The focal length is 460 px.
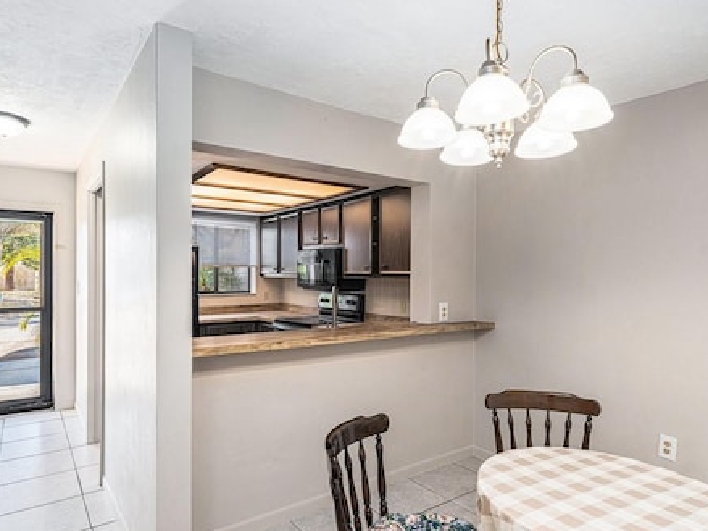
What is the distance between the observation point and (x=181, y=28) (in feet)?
6.34

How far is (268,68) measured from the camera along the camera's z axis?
2282 mm

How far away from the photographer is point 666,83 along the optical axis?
2453 mm

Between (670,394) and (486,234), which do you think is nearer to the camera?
(670,394)

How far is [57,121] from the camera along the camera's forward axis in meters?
3.06

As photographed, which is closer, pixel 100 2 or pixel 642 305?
pixel 100 2

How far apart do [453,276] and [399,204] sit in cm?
81

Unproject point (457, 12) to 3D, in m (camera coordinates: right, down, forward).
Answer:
(0.40, -0.99, 1.82)

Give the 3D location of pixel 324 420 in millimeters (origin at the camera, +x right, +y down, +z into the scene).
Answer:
(-178, 935, 2739)

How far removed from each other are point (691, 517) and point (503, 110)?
4.13ft

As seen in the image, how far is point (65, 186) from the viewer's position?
450 cm

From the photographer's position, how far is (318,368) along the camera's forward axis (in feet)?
8.90

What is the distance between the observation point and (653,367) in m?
2.58

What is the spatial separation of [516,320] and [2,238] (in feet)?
15.9

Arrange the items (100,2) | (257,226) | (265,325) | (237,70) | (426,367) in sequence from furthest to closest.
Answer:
(257,226) > (265,325) > (426,367) > (237,70) > (100,2)

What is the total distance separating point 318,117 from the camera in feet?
8.92

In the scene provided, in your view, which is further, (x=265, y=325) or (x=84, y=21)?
(x=265, y=325)

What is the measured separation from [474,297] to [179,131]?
96.7 inches

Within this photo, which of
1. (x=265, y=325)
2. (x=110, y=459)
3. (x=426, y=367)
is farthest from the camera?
(x=265, y=325)

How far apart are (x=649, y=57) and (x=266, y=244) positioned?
4599mm

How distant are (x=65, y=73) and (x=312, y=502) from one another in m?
2.72

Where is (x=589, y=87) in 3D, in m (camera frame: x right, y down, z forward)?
(0.63, -0.47, 1.24)

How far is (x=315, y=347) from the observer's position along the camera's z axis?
2704mm
